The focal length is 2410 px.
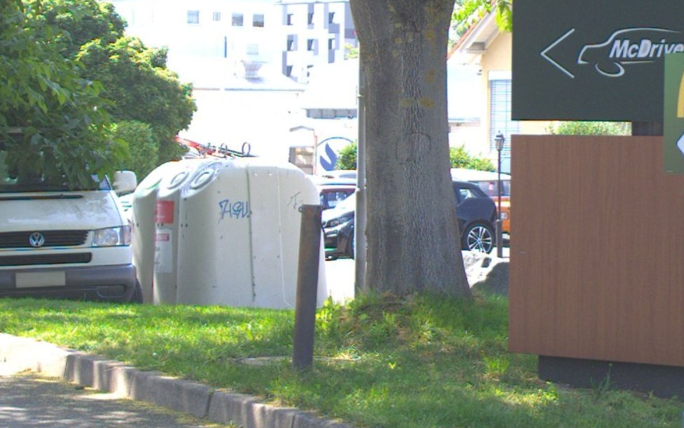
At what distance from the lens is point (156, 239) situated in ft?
75.5

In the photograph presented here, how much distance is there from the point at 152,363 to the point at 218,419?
1297 mm

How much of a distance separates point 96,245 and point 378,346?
707 centimetres

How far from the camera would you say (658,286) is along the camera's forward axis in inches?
457

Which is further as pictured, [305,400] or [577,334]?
[577,334]

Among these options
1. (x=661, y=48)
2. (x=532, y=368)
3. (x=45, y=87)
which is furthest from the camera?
(x=45, y=87)

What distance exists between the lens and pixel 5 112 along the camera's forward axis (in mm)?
20431

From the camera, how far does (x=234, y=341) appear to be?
1354 centimetres

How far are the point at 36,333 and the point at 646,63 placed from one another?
460 cm

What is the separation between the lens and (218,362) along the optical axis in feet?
41.1

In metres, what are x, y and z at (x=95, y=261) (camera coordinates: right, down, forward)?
(-2.02, 0.39, 19.85)

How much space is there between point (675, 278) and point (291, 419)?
2034mm

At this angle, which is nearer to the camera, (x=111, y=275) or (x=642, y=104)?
(x=642, y=104)

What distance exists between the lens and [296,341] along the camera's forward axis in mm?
13318

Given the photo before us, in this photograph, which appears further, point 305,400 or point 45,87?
point 45,87

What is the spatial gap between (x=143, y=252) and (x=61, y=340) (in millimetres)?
6090

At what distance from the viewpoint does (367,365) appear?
1215 cm

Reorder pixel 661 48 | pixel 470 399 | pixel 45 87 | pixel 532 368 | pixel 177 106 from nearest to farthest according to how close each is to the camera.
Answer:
pixel 470 399 → pixel 661 48 → pixel 532 368 → pixel 45 87 → pixel 177 106

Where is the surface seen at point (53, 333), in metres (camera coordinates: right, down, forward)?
(-1.71, 0.70, 14.27)

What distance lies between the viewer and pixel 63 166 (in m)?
20.3

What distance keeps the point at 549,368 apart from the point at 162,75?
50.8 m

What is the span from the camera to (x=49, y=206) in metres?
19.9

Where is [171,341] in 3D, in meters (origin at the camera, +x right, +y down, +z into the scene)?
(-0.97, 0.71, 13.64)
